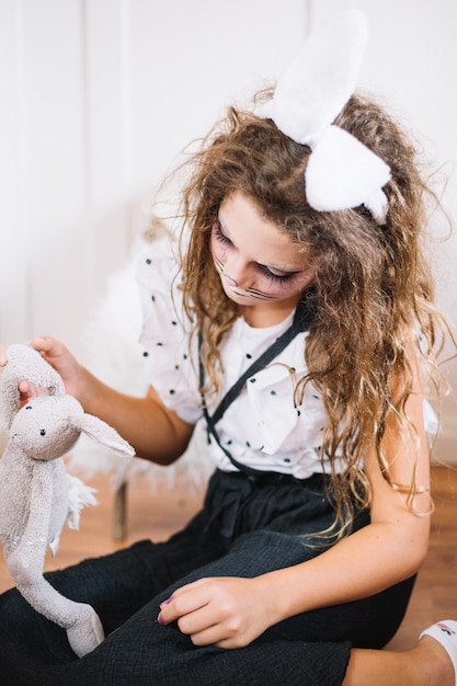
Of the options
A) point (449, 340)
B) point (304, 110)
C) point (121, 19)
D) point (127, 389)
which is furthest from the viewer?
point (121, 19)

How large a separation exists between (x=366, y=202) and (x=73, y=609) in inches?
18.7

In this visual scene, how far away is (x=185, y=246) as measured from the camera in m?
1.03

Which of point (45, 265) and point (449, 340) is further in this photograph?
point (45, 265)

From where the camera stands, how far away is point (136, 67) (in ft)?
5.28

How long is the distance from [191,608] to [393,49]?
3.63ft

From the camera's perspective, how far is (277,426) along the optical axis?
0.91m

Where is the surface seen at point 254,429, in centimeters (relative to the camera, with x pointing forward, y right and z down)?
(93, 3, 10)

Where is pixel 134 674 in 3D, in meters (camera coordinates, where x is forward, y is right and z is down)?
(0.74, -0.09, 0.30)

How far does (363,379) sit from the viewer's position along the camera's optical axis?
0.82m

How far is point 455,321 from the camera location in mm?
1041

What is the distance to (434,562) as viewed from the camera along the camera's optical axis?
1.21m

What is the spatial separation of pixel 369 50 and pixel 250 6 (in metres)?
0.24

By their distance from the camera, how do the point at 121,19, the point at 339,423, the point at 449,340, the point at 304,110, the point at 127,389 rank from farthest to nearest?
1. the point at 121,19
2. the point at 127,389
3. the point at 449,340
4. the point at 339,423
5. the point at 304,110

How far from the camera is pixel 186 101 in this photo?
161 cm

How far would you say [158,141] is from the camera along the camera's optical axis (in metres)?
1.64

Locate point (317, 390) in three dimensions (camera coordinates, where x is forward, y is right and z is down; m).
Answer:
(0.88, 0.10, 0.05)

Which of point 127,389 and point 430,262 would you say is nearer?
point 430,262

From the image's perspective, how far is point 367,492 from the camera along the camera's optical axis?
34.6 inches

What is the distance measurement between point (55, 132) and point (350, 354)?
1.08 meters

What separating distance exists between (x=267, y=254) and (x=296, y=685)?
394mm

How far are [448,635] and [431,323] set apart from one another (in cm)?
34

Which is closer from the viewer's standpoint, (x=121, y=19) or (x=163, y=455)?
(x=163, y=455)
